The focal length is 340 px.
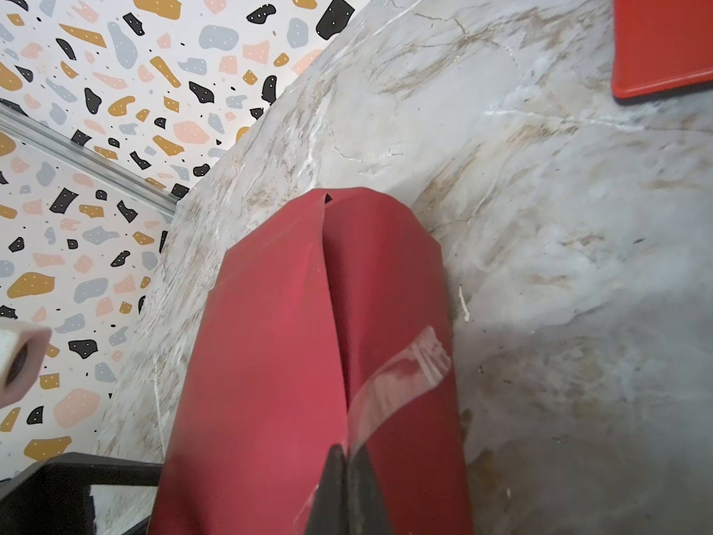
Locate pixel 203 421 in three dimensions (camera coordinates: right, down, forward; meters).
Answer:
(-0.070, 0.066, 0.156)

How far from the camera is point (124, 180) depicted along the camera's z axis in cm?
71.1

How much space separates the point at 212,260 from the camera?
0.460 metres

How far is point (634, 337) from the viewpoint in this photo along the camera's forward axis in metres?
0.126

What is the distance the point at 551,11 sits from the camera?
21.1 centimetres

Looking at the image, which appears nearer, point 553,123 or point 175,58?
point 553,123

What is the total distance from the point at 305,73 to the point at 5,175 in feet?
1.839

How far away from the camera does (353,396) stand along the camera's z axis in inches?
4.19

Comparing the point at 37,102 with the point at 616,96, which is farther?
the point at 37,102

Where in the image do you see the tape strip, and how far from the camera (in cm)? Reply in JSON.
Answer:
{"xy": [400, 381], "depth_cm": 12.0}

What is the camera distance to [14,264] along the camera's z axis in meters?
0.563

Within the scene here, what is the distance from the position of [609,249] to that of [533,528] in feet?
0.339

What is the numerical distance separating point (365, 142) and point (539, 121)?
15.0 centimetres

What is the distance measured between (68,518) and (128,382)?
394mm

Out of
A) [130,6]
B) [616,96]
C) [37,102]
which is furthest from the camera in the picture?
[37,102]

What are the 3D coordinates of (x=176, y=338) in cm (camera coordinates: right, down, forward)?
(-23.6, 8.7, 44.5)

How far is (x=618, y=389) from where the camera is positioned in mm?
124

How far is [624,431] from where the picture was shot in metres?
0.119
